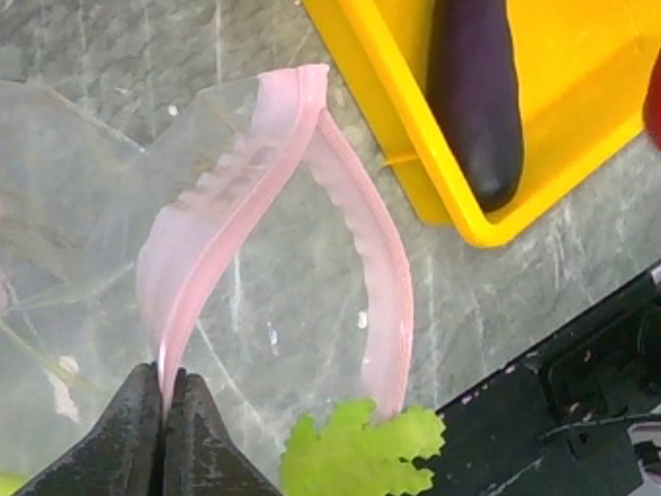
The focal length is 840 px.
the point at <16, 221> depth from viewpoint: 0.393 meters
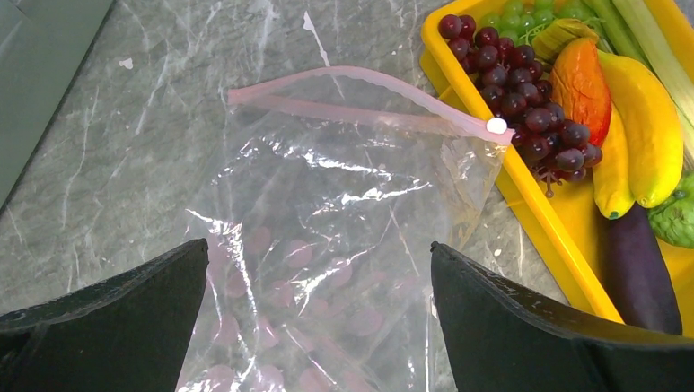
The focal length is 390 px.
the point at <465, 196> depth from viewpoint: 0.389 meters
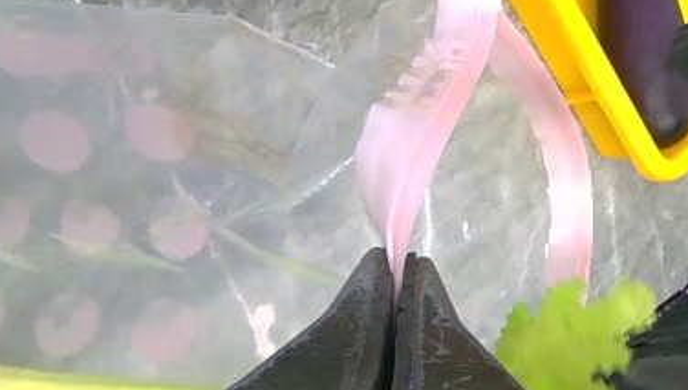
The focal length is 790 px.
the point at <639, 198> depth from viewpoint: 0.490 meters
